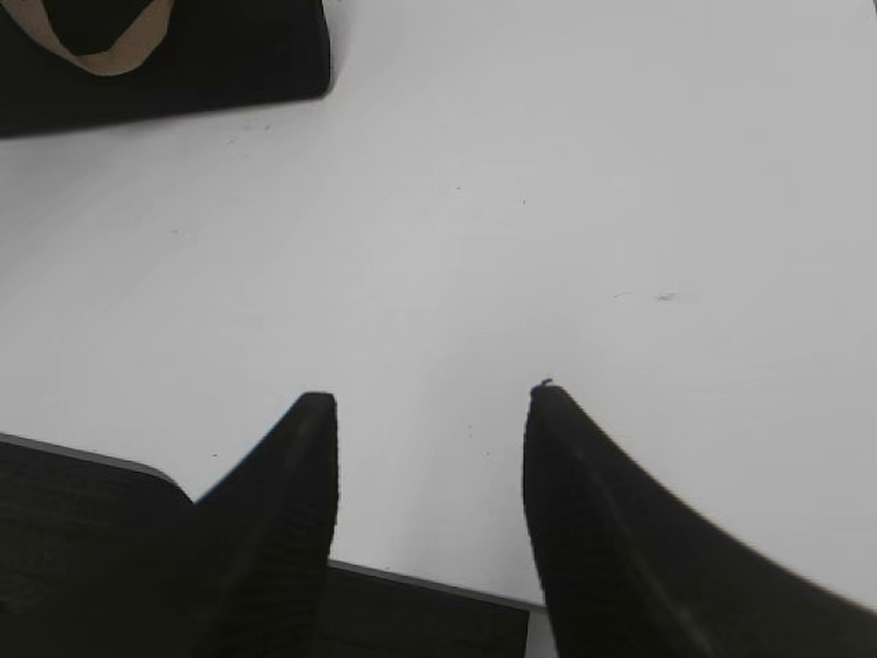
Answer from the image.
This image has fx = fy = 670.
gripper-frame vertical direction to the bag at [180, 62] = up
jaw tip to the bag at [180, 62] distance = 39.8 cm
